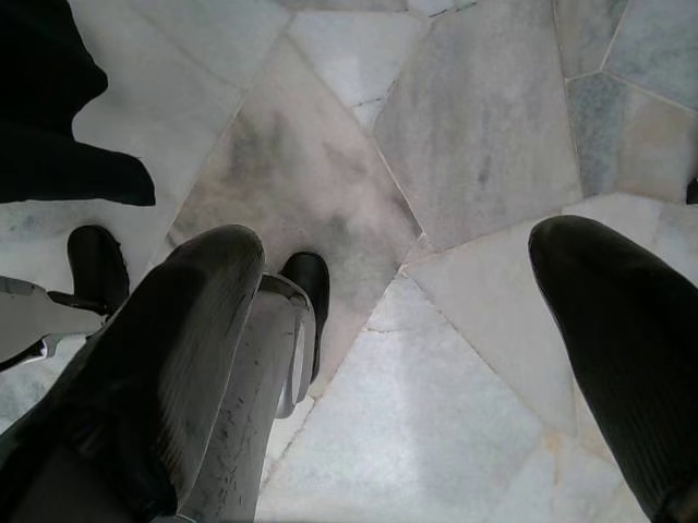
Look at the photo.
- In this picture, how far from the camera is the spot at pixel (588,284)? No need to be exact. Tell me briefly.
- 8 cm.
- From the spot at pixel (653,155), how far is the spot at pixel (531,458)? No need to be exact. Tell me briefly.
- About 48 cm, straight-line.
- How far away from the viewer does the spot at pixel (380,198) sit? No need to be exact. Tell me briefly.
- Maybe 63 cm.
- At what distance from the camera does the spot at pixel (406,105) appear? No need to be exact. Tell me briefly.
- 63 cm, roughly.
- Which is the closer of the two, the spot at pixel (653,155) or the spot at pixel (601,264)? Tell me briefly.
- Looks like the spot at pixel (601,264).
